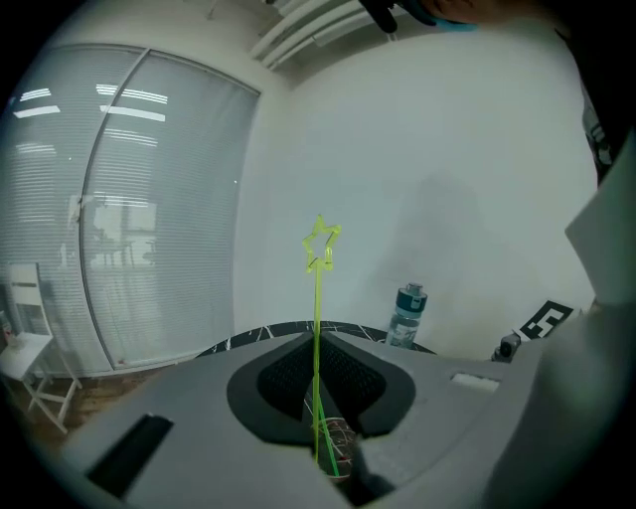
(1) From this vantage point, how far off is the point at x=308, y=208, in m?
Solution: 0.817
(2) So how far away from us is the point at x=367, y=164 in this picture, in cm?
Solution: 64.8
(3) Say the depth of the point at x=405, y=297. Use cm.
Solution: 30.2
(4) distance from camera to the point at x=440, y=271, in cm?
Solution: 49.6
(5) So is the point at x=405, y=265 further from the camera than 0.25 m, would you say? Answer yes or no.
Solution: Yes
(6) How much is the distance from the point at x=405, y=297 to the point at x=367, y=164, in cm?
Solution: 64.5
